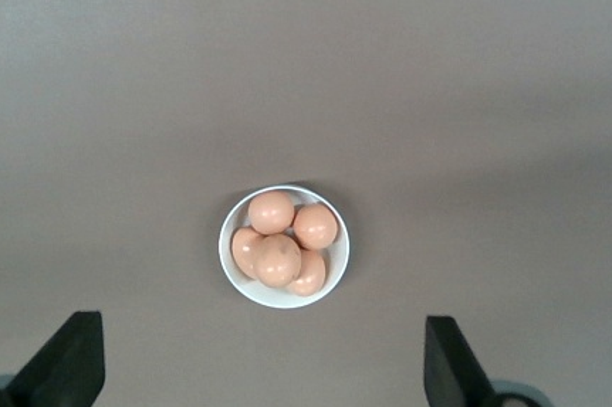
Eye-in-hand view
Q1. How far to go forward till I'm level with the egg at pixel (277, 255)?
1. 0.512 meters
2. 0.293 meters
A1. 2

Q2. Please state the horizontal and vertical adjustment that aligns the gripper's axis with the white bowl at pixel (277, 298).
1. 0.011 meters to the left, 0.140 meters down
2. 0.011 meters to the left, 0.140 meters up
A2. 1

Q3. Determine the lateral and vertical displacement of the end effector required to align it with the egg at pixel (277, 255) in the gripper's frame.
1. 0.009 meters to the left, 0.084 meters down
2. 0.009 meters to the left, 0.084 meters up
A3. 1

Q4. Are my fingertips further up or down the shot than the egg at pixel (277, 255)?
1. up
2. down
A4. 2

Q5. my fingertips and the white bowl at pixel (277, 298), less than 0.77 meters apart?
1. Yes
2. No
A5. 1

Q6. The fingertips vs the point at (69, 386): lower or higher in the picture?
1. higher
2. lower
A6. 1

